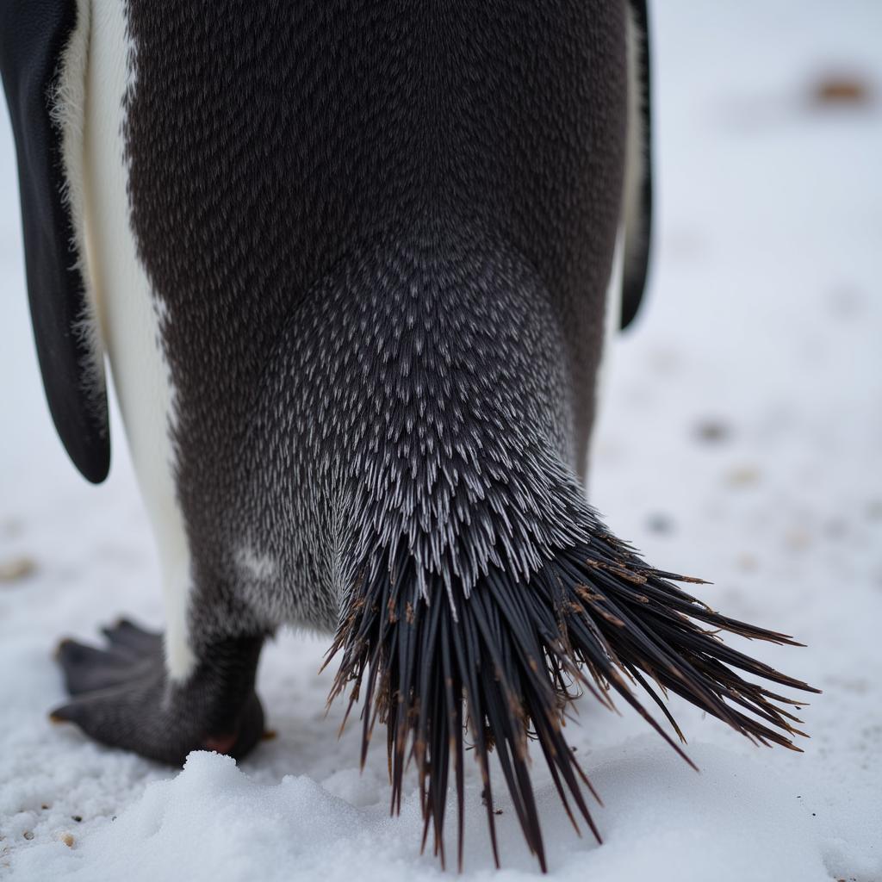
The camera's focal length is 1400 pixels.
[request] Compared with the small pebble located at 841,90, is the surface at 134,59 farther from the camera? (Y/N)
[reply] N.
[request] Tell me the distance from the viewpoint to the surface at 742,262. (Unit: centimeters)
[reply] 71.4 cm.
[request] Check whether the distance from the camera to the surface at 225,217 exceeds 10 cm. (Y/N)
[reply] Y.
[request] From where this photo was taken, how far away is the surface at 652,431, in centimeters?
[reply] 55.3 cm.
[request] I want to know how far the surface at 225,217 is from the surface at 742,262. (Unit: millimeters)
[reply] 471 mm.
